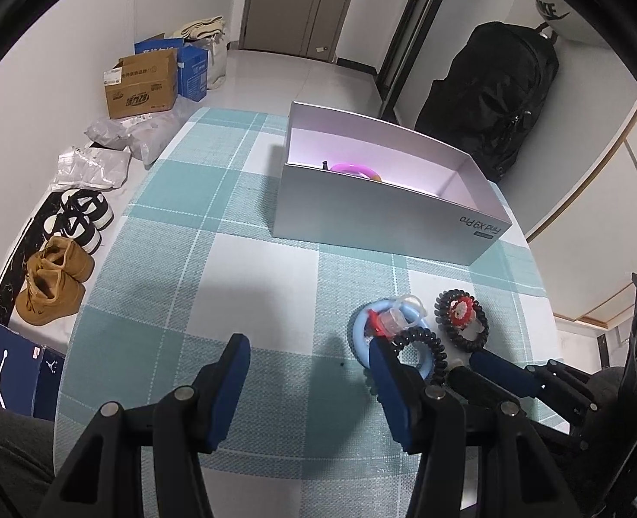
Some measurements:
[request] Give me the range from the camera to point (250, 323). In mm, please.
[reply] Its depth is about 146 millimetres.
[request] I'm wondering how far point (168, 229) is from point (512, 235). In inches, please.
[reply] Around 14.7 inches, point to point.
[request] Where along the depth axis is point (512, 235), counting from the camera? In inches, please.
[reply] Looks like 10.9 inches.
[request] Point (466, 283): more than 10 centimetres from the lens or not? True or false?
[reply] True
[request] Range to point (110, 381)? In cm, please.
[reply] That's 10.2 centimetres.
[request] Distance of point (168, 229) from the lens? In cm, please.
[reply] 16.7 centimetres or so.
